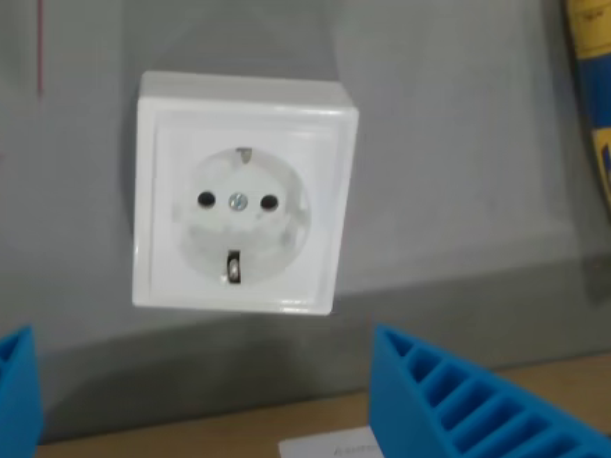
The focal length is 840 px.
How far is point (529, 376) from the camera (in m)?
0.305
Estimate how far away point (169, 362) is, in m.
0.313
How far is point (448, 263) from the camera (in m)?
0.298
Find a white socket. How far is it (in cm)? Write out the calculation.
Location: (244, 159)
Endpoints: (136, 188), (345, 199)
Span in the image = sqrt((345 - 136)**2 + (199 - 188)**2) = 209 px
Real span ~ 5.9 cm
Distance from the camera = focal length * real span / span in the image = 840 * 5.9 / 209 = 23.7 cm
